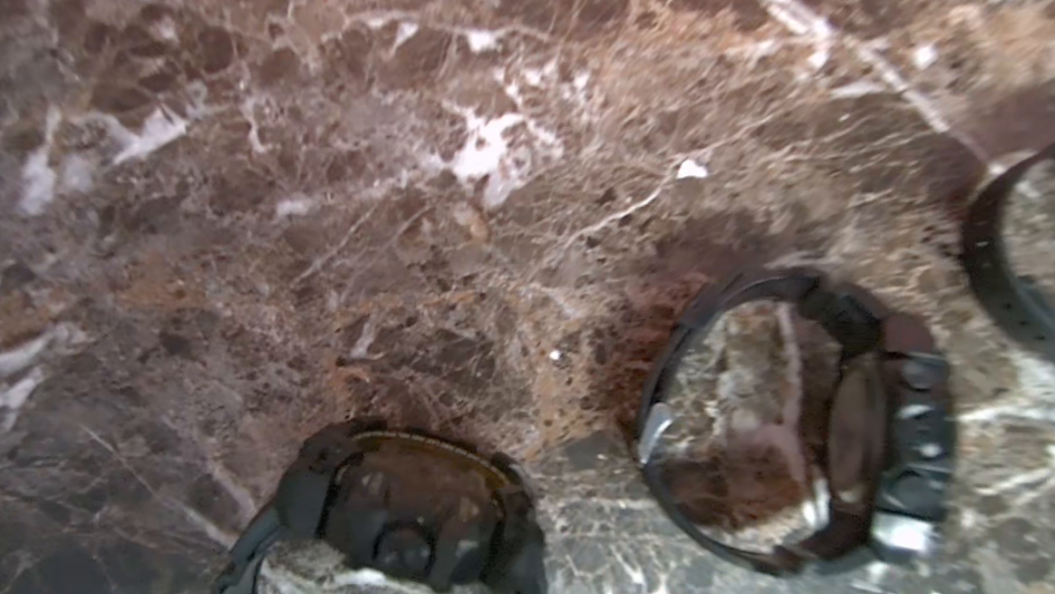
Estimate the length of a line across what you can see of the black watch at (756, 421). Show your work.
True span ~ 7.1 cm
Edge pixels: (637, 421), (954, 421)
Span in the image = 954 - 637 = 317 px
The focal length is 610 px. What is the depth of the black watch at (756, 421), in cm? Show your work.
Distance from the camera = focal length * true span / span in the image = 610 * 7.1 / 317 = 13.7 cm
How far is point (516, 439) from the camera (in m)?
0.168
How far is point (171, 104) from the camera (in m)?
0.167
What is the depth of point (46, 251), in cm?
15.5
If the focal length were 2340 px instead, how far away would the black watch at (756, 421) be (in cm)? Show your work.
Distance from the camera = focal length * true span / span in the image = 2340 * 7.1 / 317 = 52.4 cm
